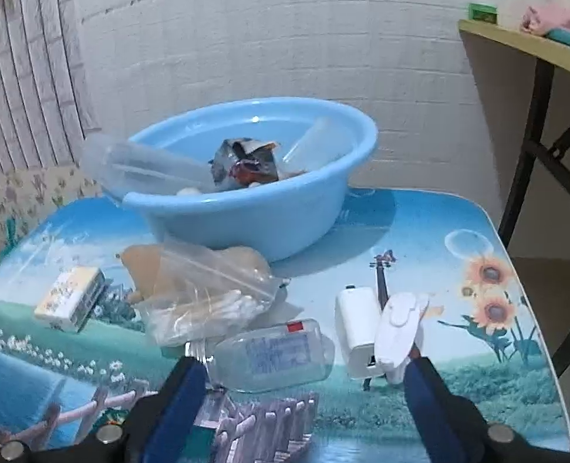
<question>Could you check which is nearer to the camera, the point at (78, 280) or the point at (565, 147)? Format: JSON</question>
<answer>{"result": "point at (78, 280)"}</answer>
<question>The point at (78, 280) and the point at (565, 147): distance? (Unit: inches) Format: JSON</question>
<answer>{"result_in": 30.7}</answer>
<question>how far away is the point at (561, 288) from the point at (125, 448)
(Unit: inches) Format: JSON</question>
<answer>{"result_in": 48.7}</answer>
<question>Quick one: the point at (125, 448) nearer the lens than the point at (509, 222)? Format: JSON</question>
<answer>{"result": true}</answer>
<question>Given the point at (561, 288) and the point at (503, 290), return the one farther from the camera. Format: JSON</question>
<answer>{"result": "point at (561, 288)"}</answer>
